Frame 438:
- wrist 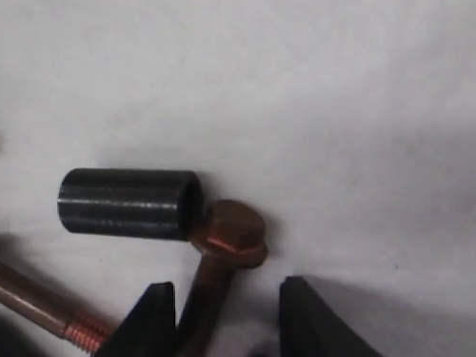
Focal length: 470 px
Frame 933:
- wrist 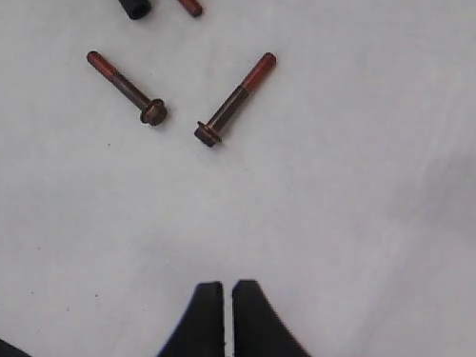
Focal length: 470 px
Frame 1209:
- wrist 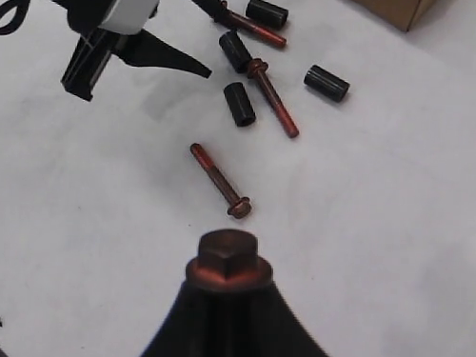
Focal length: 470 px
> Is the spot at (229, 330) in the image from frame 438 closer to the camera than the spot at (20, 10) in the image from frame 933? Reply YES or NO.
YES
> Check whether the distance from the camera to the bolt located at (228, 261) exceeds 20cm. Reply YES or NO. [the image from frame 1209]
NO
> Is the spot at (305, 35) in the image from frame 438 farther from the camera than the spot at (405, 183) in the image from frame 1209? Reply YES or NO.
NO
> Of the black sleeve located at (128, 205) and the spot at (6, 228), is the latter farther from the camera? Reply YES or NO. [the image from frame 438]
YES
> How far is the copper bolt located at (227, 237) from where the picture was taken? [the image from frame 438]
about 11.0cm
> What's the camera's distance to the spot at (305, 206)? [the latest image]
about 36.7cm
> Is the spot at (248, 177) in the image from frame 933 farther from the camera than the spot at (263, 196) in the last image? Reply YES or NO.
NO
